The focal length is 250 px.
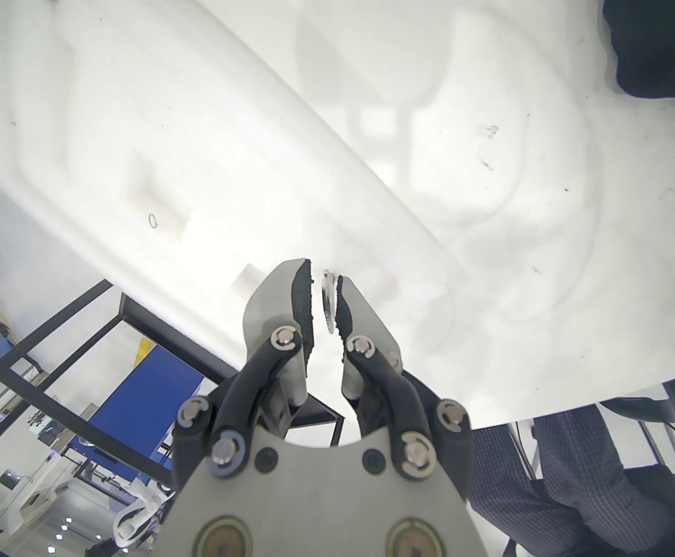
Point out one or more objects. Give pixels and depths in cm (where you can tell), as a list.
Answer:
- tray (157, 157): 14.9 cm
- thin flat metal key (327, 307)

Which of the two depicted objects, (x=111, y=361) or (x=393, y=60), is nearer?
(x=393, y=60)

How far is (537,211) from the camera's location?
130 millimetres

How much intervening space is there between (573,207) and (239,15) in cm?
19.7

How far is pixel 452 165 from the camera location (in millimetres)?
130

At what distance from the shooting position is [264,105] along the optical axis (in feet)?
0.45

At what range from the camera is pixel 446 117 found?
118 mm

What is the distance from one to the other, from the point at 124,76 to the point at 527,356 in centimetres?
32.0

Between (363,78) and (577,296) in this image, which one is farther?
(577,296)

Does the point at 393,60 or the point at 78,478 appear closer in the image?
the point at 393,60

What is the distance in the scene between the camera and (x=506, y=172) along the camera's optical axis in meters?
0.12

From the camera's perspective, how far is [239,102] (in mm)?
134

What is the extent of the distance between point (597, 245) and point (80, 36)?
0.965 ft

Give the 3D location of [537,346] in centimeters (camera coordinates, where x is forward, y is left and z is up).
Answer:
(18.1, -16.0, -4.7)

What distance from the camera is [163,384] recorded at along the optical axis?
5.655 feet

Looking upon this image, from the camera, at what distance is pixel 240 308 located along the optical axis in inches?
8.15

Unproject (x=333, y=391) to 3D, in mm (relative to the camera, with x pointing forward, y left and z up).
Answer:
(309, -13, -134)

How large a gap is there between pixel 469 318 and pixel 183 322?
23.8 centimetres
